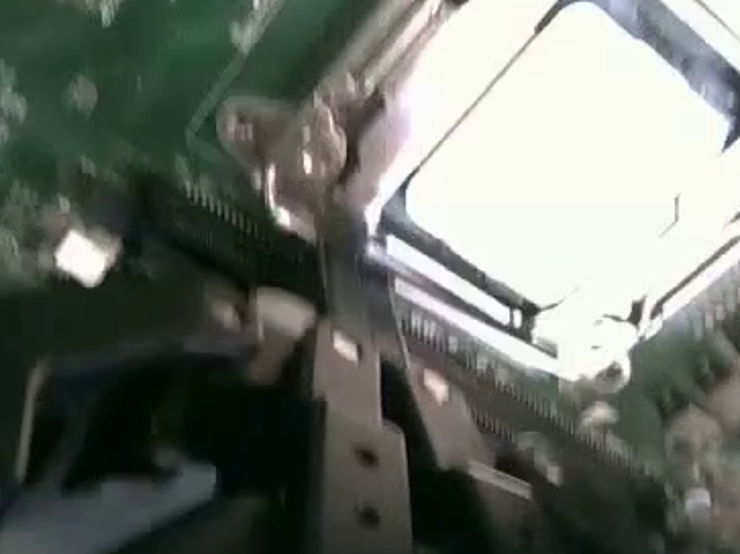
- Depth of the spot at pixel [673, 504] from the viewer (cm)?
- 19.8 centimetres
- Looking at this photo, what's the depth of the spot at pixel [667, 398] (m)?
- 0.186 metres
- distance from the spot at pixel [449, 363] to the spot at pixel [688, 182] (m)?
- 0.059 metres
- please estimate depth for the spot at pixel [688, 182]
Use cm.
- 15.1 centimetres
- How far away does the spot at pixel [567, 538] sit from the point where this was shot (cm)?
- 10.7 centimetres
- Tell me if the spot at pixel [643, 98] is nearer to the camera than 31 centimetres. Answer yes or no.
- Yes
